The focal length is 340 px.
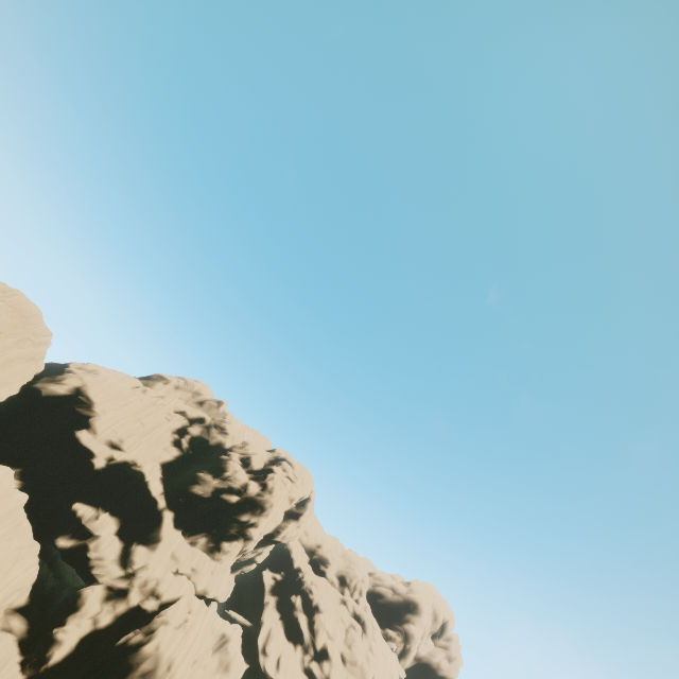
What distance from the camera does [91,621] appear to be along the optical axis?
98.8 ft

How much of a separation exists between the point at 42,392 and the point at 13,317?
30.3ft

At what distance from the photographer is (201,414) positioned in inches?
2251

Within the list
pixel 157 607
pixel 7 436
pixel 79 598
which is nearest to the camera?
pixel 79 598

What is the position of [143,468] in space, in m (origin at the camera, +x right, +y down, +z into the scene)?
(-23.95, 15.77, 41.53)

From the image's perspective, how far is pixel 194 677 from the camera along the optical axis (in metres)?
33.5

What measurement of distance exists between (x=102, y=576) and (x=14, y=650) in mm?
6671

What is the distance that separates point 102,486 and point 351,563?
5113 centimetres

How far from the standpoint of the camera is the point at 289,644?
4791cm

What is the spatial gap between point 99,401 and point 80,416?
251 centimetres

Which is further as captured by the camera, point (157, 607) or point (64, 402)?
point (64, 402)

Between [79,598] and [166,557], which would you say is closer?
[79,598]

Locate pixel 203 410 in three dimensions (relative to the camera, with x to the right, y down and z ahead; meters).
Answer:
(-23.74, 12.29, 59.12)

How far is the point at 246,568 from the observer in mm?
55875

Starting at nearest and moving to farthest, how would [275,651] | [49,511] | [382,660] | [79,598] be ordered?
[79,598]
[49,511]
[275,651]
[382,660]

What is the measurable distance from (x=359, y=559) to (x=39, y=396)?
64.2 m

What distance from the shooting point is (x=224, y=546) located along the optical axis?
41500mm

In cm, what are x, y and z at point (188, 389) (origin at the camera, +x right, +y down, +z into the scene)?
(-2675, 892, 6006)

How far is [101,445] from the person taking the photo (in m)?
41.7

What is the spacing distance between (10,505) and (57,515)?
7600mm

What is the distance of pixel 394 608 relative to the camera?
71562 millimetres

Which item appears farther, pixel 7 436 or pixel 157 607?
pixel 7 436

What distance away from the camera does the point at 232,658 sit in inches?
1501
